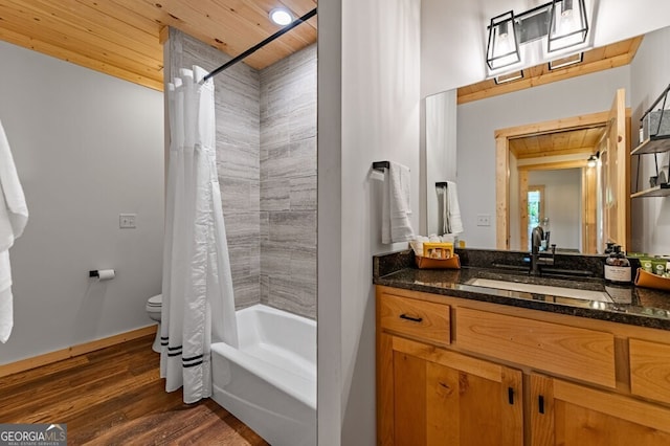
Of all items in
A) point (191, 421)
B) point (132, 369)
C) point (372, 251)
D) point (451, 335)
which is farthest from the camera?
point (132, 369)

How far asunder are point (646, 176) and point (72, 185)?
12.0ft

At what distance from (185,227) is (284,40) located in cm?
158

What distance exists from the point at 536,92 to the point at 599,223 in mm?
682

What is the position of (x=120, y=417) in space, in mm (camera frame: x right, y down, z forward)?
(-1253, 1137, 1692)

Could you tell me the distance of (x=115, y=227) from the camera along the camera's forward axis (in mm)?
2648

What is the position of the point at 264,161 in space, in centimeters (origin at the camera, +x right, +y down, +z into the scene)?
(-64, -55, 260)

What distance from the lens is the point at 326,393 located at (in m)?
1.17

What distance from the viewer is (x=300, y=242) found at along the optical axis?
7.69 ft

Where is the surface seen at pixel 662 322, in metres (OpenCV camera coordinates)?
(0.85, 0.26, 0.75)

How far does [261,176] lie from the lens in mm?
2627

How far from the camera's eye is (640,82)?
117cm

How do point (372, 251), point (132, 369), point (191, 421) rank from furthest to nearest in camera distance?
point (132, 369) > point (191, 421) > point (372, 251)

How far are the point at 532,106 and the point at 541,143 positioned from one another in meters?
0.19

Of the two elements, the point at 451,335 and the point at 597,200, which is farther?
the point at 597,200

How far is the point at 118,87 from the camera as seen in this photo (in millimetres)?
2648

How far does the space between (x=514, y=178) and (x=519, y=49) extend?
2.03 feet

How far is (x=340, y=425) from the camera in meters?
1.12

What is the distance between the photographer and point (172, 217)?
6.62 ft

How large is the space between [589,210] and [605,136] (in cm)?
33

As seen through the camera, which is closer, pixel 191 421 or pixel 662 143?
pixel 662 143

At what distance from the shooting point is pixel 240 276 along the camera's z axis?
8.17ft

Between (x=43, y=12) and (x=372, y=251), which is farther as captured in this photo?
(x=43, y=12)
